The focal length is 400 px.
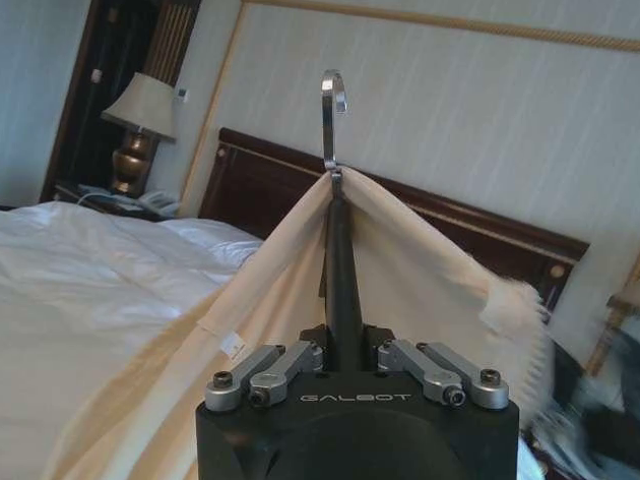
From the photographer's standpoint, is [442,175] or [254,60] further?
[254,60]

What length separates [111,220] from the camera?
1.525 metres

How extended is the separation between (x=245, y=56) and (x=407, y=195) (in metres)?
1.365

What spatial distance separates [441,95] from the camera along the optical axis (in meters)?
1.900

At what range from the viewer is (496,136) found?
178.4 centimetres

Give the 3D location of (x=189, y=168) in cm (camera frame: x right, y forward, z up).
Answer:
(-83.8, 257.8, 45.9)

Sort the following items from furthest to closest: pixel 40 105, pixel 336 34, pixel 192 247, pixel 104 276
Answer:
1. pixel 40 105
2. pixel 336 34
3. pixel 192 247
4. pixel 104 276

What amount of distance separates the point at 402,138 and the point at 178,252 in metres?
1.186

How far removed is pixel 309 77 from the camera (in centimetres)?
222.2

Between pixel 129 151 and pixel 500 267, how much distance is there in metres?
2.188

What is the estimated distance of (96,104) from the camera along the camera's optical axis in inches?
131.72

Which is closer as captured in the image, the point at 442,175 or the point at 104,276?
the point at 104,276

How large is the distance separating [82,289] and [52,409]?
1.550 ft

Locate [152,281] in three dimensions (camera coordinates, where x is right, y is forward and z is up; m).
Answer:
(-0.485, 1.159, -0.120)

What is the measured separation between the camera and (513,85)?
5.791ft

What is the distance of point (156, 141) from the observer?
106.09 inches

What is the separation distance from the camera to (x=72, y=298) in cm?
94.3
